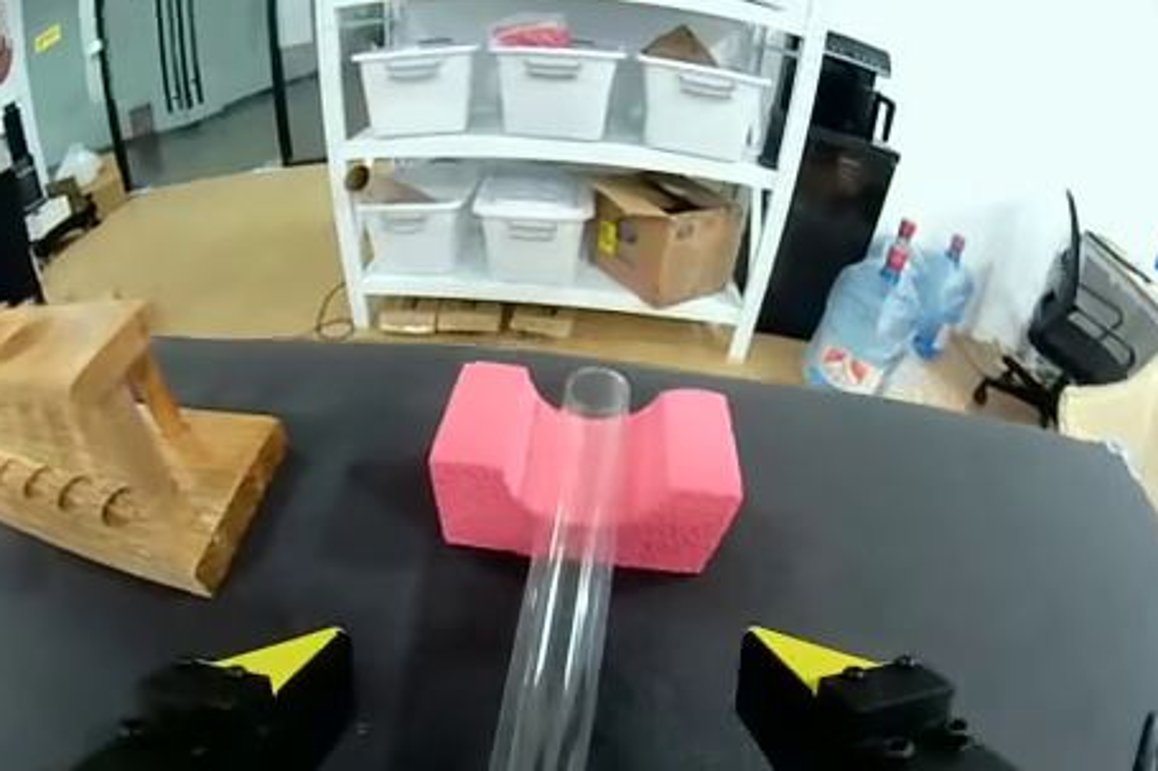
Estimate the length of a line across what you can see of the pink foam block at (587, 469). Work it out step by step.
Actual size: about 8.1 cm
Opposite edges: (432, 449), (743, 489)
Apparent size = sqrt((743 - 432)^2 + (489 - 449)^2) = 314 px
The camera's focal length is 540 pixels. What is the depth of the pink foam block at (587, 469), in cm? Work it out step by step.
Distance from the camera = focal length * actual size / apparent size = 540 * 8.1 / 314 = 13.9 cm
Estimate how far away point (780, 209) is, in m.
1.19
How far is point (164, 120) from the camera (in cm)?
242.5
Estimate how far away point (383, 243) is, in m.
1.36
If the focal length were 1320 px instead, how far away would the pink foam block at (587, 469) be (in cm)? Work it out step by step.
Distance from the camera = focal length * actual size / apparent size = 1320 * 8.1 / 314 = 34.1 cm
